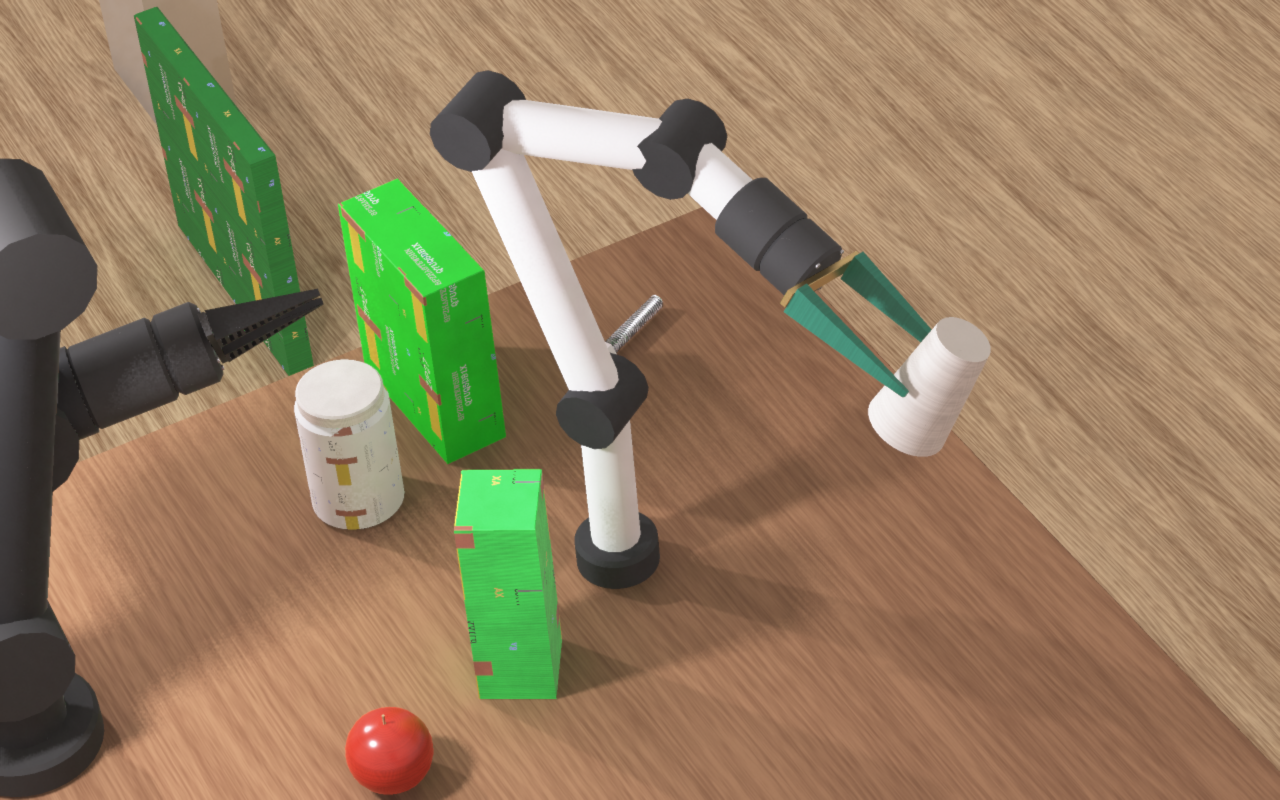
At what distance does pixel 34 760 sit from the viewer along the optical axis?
272.9cm

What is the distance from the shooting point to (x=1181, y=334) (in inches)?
168.82

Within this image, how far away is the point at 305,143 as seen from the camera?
4.723 m

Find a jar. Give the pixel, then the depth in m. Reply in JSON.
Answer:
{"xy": [348, 444], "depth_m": 2.878}

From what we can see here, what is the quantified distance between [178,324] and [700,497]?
58.6 cm

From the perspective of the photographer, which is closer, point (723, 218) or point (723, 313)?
point (723, 218)

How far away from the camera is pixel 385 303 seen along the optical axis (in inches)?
117.21

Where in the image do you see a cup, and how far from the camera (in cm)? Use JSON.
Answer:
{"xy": [931, 388], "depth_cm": 252.1}

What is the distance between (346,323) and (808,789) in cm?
186.1

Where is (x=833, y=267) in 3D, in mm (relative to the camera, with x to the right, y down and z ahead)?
(157, -107, 2588)

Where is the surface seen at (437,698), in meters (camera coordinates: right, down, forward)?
(-0.177, 0.262, 2.798)

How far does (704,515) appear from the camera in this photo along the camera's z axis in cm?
294.2

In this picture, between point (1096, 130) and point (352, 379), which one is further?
point (1096, 130)

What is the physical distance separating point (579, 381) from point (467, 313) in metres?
0.218

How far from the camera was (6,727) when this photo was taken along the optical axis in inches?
107.12

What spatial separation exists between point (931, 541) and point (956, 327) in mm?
417

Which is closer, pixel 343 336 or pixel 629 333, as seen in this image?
pixel 629 333

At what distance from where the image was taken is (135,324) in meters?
2.603

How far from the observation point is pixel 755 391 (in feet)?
10.044
